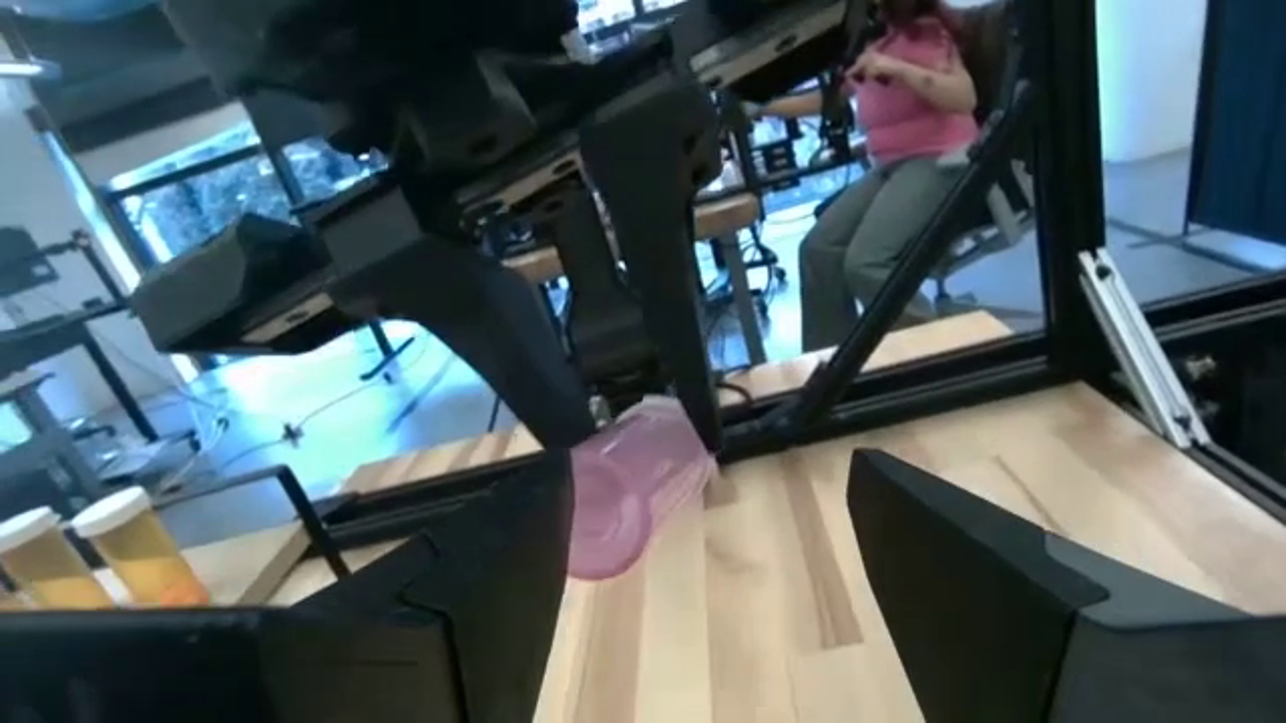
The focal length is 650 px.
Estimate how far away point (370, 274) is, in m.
0.139
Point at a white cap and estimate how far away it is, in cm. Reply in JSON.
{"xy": [117, 509], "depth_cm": 27.9}
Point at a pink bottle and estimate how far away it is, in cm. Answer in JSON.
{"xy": [646, 462], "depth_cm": 14.0}
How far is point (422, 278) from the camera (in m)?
0.141
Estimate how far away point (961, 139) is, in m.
1.737
